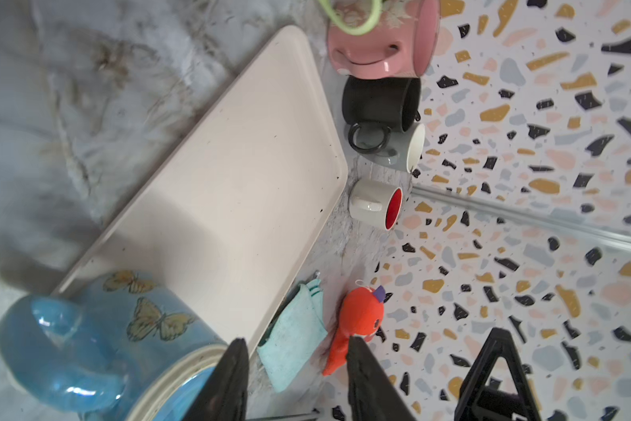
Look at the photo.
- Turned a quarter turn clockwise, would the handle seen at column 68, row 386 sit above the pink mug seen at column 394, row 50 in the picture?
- yes
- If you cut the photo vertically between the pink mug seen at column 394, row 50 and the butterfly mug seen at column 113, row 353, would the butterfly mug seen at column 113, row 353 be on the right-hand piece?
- no
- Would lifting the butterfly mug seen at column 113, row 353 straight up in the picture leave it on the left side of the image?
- yes
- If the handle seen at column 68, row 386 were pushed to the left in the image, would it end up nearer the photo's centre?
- no
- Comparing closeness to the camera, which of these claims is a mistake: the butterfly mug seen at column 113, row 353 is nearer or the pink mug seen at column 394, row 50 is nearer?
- the pink mug is nearer
